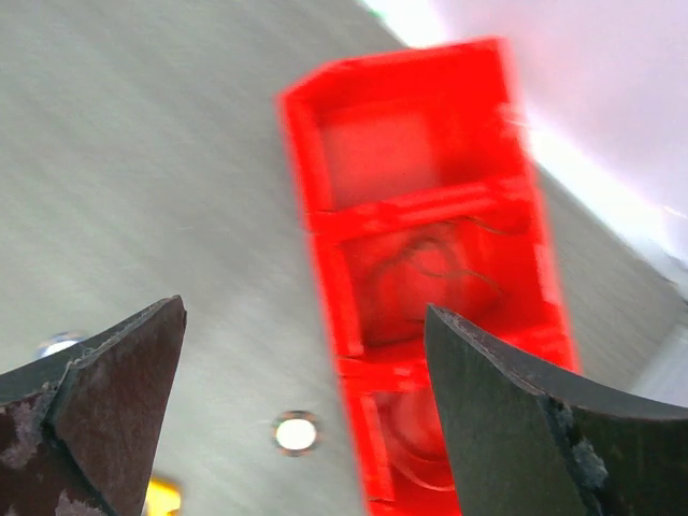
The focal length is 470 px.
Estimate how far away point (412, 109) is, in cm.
42.5
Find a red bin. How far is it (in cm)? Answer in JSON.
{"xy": [413, 75], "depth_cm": 38.3}
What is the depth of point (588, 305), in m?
0.448
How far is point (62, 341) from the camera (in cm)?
39.3
